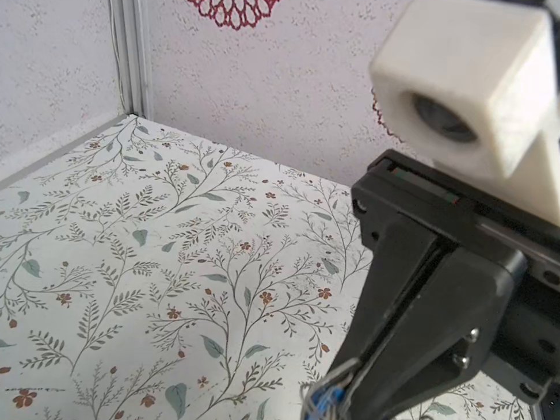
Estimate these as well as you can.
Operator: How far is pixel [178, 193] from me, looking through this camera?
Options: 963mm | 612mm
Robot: 612mm
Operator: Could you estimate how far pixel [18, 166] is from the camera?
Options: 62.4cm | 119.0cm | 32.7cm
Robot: 62.4cm
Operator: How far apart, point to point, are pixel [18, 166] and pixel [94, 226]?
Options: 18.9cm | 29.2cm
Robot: 18.9cm
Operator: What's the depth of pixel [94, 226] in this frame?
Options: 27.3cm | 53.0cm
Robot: 53.0cm
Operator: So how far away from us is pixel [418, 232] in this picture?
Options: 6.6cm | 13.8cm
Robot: 13.8cm
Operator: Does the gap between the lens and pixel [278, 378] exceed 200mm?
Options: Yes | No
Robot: Yes
